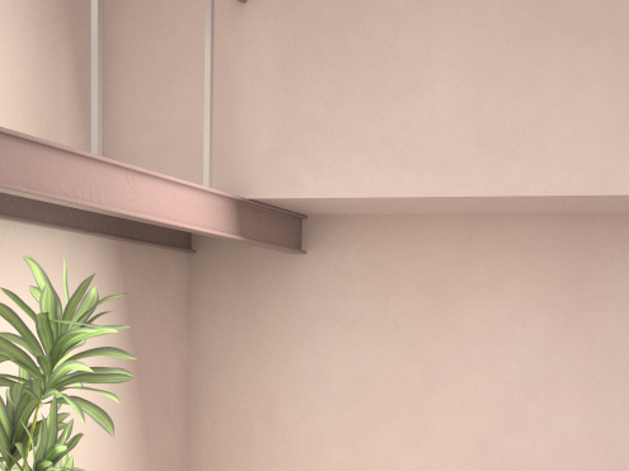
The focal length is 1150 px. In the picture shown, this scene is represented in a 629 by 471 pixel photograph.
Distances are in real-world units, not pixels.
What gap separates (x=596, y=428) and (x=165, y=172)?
2.54 m

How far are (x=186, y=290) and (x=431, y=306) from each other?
4.84ft

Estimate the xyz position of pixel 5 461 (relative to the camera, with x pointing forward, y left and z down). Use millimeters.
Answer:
(4885, 1294, 945)

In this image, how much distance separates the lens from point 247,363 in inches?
260

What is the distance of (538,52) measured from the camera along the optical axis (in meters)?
5.38

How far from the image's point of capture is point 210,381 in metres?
6.69

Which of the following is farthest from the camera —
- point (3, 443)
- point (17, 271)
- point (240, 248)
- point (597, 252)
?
point (240, 248)

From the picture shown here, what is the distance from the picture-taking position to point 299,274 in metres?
6.53

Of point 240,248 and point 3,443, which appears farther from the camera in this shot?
point 240,248

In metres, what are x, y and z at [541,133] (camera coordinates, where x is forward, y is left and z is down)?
(5.34, -1.03, -0.45)

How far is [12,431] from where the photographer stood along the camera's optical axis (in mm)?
4914

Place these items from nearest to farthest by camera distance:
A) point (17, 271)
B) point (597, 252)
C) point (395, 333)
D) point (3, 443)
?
point (3, 443)
point (17, 271)
point (597, 252)
point (395, 333)

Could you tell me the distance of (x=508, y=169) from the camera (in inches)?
212

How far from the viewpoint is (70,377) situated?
4.69 meters

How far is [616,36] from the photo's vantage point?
5.24m

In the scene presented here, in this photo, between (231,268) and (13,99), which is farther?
(231,268)

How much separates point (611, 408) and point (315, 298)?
175 centimetres

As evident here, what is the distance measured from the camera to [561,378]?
5849 millimetres

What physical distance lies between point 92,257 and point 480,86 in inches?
82.1

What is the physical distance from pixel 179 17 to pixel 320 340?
177 cm

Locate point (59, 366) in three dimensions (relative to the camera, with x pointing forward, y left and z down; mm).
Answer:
(4570, 985, 511)

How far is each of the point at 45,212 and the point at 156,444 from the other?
4.96ft

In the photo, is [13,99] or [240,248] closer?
[13,99]
